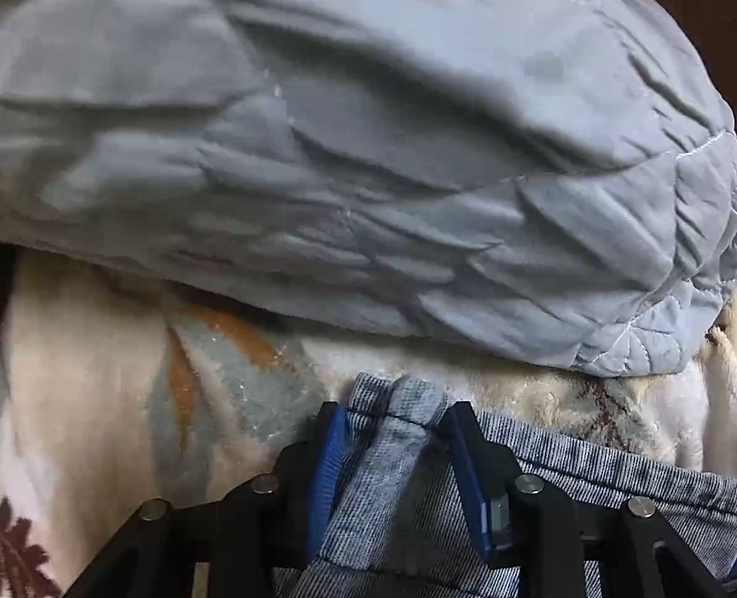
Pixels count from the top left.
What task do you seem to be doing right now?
Handling a denim garment, perhaps to fold or move it
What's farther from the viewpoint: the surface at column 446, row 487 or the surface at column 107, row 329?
surface at column 107, row 329
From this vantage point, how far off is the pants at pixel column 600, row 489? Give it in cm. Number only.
10.0
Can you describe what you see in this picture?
Black gripper fingers with blue inner pads are at the edge of a piece of blue denim lying on a soft, cream-coloured patterned blanket, with a puffy grey quilted item behind it.
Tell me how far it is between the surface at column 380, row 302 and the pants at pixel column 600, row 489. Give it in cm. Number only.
10.0
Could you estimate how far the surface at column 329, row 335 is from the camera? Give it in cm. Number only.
13.9
